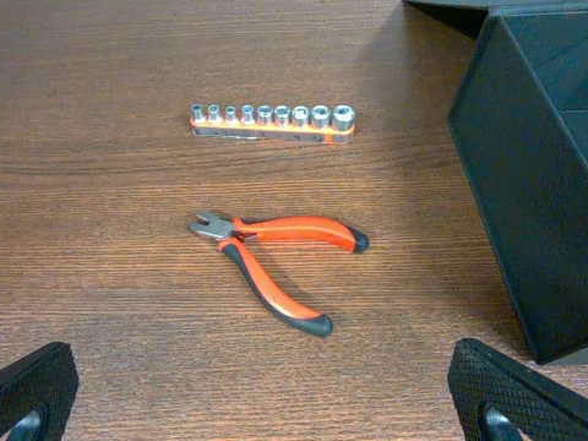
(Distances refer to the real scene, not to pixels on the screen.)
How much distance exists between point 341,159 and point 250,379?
0.160 m

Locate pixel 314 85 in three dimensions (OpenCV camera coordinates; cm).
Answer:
(1.6, -11.2, 33.1)

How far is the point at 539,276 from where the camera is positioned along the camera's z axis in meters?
0.209

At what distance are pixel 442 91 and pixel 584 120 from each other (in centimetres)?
10.0

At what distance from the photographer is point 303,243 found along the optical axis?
251mm

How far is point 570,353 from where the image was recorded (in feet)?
0.622

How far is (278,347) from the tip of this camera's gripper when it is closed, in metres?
0.126

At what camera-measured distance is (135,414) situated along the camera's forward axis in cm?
19.7

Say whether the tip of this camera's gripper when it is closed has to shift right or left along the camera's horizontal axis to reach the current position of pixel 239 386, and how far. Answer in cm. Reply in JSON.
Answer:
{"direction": "left", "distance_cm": 2.1}

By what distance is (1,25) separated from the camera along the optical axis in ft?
1.274

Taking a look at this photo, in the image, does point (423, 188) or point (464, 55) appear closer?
point (423, 188)

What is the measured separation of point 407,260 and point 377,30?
0.776ft

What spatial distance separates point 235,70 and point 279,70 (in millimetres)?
38

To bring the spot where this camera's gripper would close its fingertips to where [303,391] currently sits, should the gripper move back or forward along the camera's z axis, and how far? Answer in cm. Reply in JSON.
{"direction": "forward", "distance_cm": 10.9}

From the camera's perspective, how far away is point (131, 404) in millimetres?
199

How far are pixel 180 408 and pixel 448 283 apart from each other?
0.536 feet

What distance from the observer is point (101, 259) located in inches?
9.62

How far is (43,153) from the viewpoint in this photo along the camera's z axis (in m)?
0.292

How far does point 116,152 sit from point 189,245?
0.344 ft

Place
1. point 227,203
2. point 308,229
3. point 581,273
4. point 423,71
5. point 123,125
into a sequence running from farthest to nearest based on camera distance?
point 423,71 > point 123,125 > point 227,203 > point 308,229 > point 581,273

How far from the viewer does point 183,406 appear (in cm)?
20.0

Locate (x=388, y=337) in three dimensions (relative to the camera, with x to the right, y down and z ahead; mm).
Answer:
(51, 64, 219)

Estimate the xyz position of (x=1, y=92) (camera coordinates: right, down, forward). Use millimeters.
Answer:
(-259, -113, 331)

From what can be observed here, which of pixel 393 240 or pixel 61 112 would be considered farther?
pixel 61 112

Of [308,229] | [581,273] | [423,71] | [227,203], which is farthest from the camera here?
[423,71]

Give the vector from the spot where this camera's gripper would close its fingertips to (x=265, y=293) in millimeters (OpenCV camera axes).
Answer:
(-9, 7, 126)

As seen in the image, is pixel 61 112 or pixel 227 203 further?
pixel 61 112
